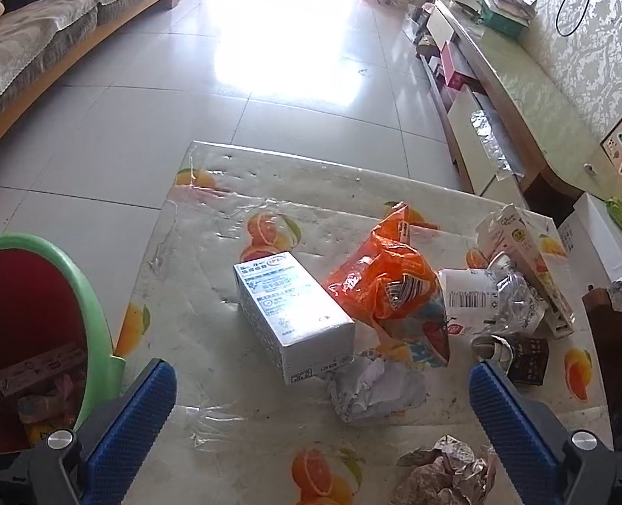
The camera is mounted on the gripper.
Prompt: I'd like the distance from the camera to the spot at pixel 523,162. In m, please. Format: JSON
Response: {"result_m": 0.847}

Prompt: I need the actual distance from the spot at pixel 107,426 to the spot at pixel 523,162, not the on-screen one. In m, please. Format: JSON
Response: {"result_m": 1.035}

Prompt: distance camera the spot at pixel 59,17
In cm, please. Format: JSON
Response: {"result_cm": 82.0}

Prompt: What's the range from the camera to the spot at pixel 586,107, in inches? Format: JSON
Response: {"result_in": 38.7}

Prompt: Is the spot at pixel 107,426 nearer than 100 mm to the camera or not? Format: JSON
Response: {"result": true}

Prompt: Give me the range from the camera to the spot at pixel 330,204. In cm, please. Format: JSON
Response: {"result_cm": 40.3}

